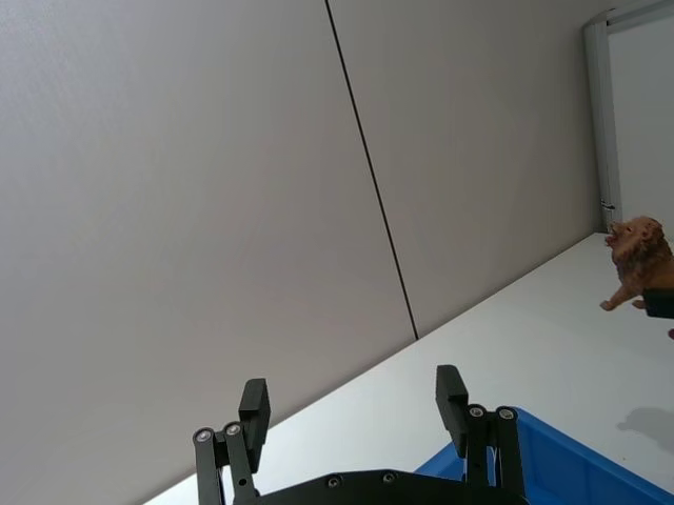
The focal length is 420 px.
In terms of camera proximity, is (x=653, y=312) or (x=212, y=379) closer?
(x=653, y=312)

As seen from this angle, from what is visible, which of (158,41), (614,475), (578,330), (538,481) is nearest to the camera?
(614,475)

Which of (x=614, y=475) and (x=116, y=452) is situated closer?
(x=614, y=475)

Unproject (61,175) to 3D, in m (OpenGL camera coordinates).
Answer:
(-0.265, 0.068, -0.394)

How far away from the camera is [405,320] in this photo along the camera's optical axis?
60.7 centimetres

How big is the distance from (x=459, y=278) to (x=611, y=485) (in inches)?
15.04

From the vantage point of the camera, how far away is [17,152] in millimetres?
376

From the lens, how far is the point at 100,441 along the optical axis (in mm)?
445

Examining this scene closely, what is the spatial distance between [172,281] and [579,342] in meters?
0.486

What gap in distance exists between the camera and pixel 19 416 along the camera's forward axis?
1.337ft

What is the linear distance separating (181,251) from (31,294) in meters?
0.143

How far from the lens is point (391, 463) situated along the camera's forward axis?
41.6cm

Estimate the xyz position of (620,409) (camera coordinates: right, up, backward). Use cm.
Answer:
(27.3, -15.8, -39.8)

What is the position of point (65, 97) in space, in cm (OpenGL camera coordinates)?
(-25.7, 14.0, -38.6)

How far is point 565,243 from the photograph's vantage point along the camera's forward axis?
0.740 meters

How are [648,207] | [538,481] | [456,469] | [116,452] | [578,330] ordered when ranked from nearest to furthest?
[456,469], [538,481], [116,452], [578,330], [648,207]

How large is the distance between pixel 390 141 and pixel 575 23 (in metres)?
0.402

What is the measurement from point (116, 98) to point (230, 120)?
0.112m

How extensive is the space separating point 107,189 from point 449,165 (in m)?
0.436

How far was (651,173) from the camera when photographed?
0.654 metres

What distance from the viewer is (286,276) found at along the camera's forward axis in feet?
1.685

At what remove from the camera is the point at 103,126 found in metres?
0.403
